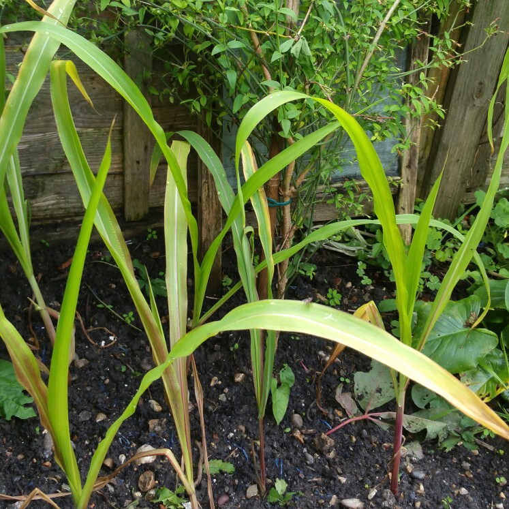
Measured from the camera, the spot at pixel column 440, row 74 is 5.0 feet away.
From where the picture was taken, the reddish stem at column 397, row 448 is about 3.7 feet away.
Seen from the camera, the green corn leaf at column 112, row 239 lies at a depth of 3.3 feet.
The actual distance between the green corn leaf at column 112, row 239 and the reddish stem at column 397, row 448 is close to 1.7 feet.
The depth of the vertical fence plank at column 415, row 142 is 4.9 feet.
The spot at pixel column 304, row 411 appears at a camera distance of 4.1 feet.
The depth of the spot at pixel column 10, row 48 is 4.1 feet.
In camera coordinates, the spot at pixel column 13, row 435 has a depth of 3.7 feet.
